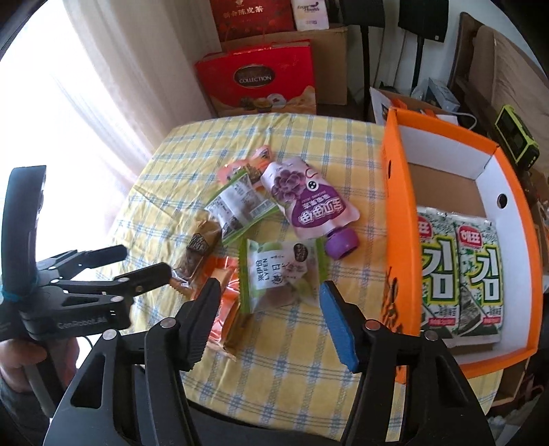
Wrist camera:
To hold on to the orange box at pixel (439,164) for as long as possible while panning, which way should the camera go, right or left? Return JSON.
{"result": "right"}
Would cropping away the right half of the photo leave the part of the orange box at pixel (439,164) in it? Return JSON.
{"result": "no"}
